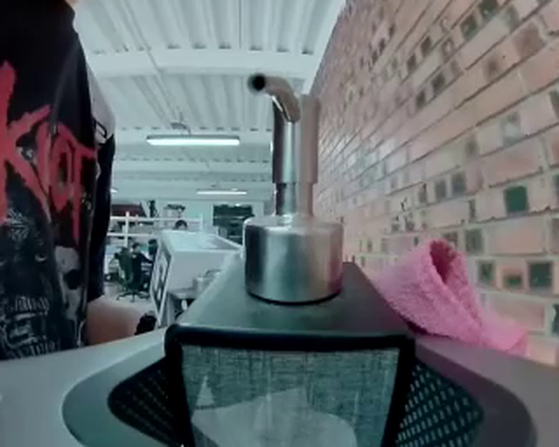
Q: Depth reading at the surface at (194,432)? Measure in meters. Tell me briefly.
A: Somewhere near 0.068 m.
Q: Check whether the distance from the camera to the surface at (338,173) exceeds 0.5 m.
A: Yep.
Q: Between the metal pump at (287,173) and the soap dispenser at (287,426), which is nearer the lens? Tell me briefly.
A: That would be the soap dispenser.
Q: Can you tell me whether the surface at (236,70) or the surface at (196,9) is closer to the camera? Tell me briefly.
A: The surface at (196,9) is closest.
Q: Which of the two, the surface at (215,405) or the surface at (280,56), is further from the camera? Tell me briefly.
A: The surface at (280,56) is farther.
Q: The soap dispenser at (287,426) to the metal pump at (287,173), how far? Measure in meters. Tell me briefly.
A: 0.078 m
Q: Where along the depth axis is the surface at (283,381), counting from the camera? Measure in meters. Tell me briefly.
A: 0.064 m from the camera.
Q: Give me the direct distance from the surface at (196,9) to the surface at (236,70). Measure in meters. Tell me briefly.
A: ~0.635 m
